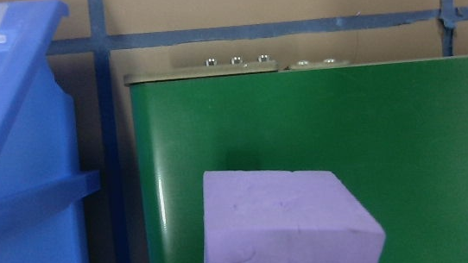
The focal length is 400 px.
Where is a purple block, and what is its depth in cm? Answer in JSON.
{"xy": [294, 247], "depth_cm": 12.9}
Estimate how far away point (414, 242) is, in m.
0.217
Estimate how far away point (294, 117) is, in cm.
21.2
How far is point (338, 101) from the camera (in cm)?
21.2
